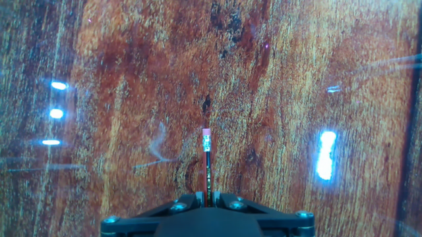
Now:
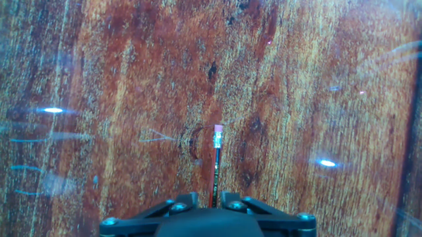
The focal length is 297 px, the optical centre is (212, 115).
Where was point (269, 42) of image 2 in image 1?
[262, 74]
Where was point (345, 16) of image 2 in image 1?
[338, 46]
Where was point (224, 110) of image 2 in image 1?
[219, 143]
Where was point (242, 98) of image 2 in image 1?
[237, 130]
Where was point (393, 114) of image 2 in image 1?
[388, 143]
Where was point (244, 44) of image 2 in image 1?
[238, 77]
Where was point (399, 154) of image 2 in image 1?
[395, 182]
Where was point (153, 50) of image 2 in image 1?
[146, 85]
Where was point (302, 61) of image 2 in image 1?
[296, 92]
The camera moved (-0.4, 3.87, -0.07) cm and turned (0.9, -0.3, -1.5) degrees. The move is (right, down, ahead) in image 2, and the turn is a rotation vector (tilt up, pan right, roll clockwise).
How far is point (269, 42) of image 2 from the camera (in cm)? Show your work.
Match in image 1: (262, 74)
Lens distortion: small
With the camera's turn undone = (262, 74) rotated by (-0.9, 0.3, 1.5) degrees = (264, 80)
Parallax in y = 80 - 42 = 38 px
Pixels from centre = 80 - 115 = -35 px
Depth = (focal length * move down - pixels from centre * move ahead) / parallax = (297 * 3.87 - (-35) * (-0.07)) / 38 = (1149.39 - 2.45) / 38 = 1146.94 / 38 = 30.2 cm
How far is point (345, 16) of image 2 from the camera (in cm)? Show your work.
Match in image 1: (338, 46)
Lens distortion: small
With the camera's turn undone = (338, 46) rotated by (-0.9, 0.3, 1.5) degrees = (341, 54)
Parallax in y = 54 - 16 = 38 px
Pixels from centre = 54 - 115 = -61 px
Depth = (focal length * move down - pixels from centre * move ahead) / parallax = (297 * 3.87 - (-61) * (-0.07)) / 38 = (1149.39 - 4.27) / 38 = 1145.12 / 38 = 30.1 cm
